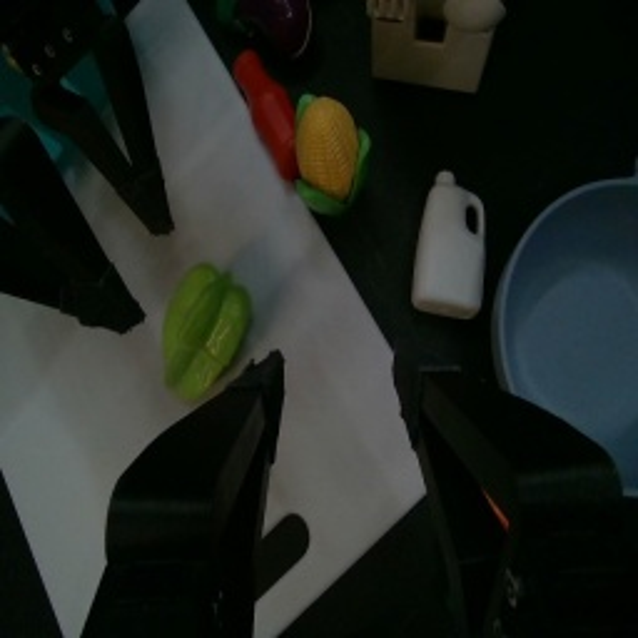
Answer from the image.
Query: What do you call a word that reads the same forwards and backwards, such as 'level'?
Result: It is called a palindrome.
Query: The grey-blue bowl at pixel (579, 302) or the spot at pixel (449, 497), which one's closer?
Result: spot at pixel (449, 497)
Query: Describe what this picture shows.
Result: Black gripper fingers reach over a white board with a green toy fruit on it, with a toy corn cob, a red bottle-shaped toy, a white jug and a blue bowl nearby on a dark surface.
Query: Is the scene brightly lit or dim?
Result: The scene is dim, with much of it in deep shadow.
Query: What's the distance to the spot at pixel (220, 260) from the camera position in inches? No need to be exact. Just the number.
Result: 11
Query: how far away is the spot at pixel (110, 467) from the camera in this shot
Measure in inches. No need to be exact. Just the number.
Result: 11
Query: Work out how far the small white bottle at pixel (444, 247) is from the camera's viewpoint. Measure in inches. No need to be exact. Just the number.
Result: 9
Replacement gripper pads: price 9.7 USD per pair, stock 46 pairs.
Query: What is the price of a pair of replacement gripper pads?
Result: A pair costs 9.7 USD.
